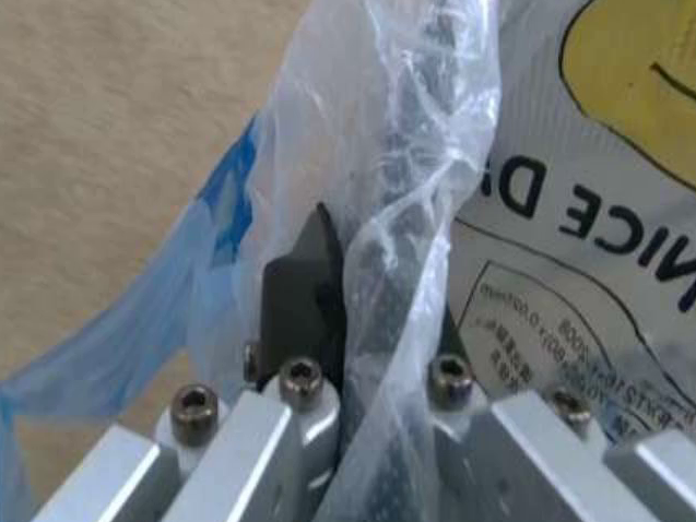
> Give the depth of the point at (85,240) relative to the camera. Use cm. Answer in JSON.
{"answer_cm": 37.7}
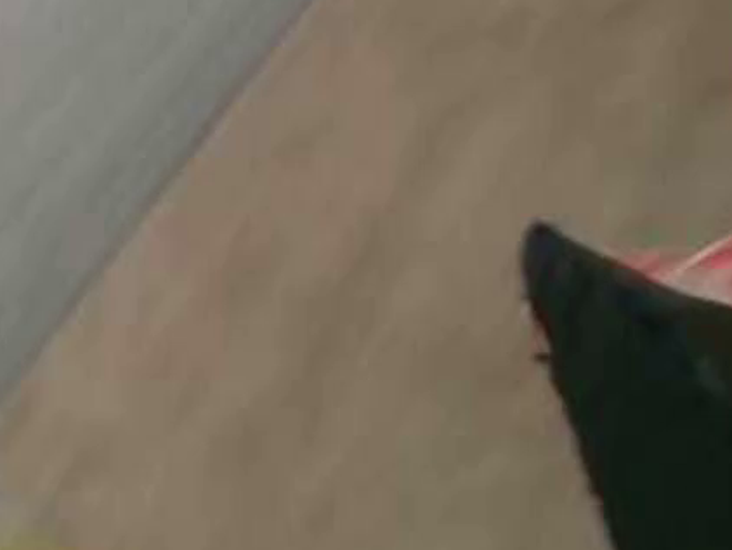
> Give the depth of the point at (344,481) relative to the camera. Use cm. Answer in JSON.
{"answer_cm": 66.1}
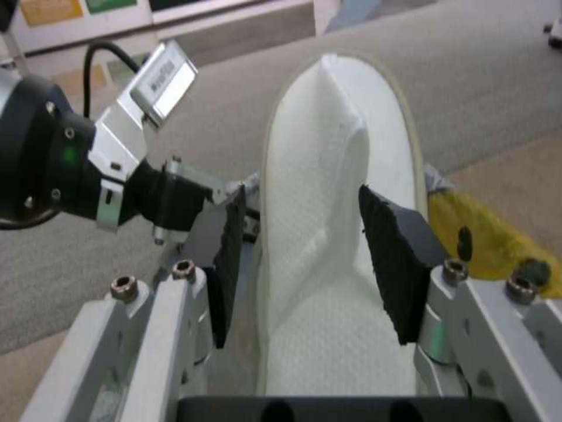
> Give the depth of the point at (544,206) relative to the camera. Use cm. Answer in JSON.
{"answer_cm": 66.1}
